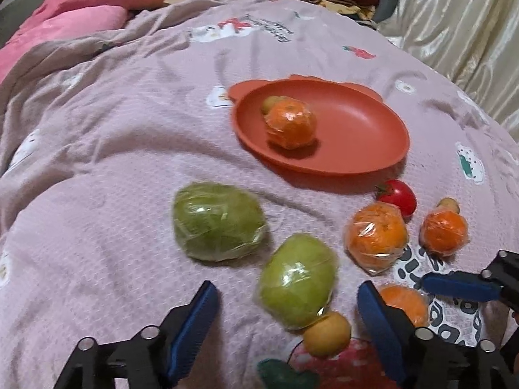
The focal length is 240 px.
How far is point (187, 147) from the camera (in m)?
0.162
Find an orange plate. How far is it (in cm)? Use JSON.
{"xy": [361, 134], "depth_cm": 21.2}
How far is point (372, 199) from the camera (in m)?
0.178
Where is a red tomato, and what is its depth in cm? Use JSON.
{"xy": [395, 192], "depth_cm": 16.2}
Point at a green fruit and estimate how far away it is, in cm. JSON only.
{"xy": [296, 284], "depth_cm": 10.9}
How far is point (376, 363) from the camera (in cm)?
12.1
